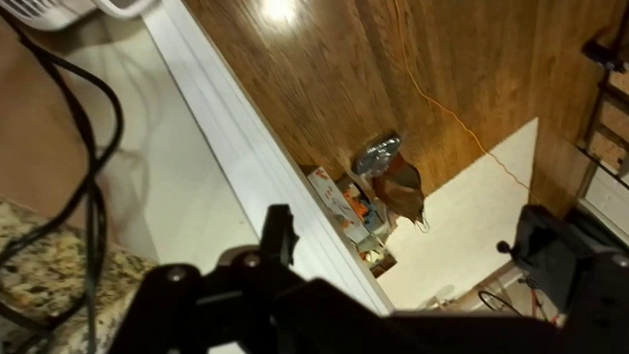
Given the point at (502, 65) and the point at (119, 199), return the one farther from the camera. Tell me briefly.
The point at (502, 65) lies farther out.
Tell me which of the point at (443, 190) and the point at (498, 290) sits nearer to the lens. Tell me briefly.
Looks like the point at (443, 190).
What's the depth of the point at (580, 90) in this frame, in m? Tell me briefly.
It's about 3.01 m away.
